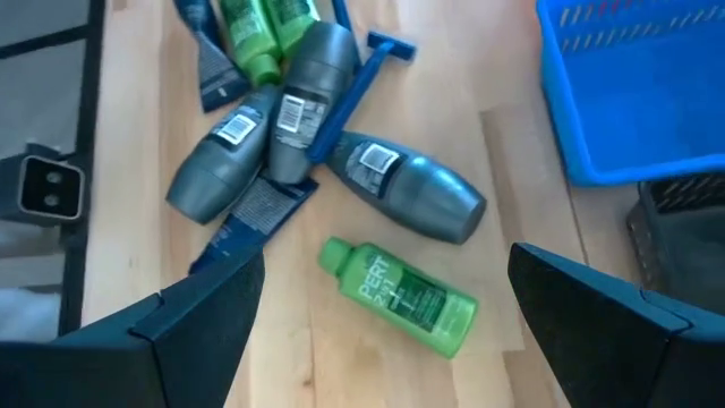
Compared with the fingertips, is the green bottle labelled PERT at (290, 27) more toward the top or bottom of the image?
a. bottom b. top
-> b
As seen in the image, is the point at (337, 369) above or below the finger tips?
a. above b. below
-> b
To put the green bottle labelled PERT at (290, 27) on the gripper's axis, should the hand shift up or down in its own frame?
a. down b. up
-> b
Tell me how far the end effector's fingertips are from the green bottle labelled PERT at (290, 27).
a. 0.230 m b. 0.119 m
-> a
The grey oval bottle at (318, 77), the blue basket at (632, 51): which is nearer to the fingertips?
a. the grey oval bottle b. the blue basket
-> a
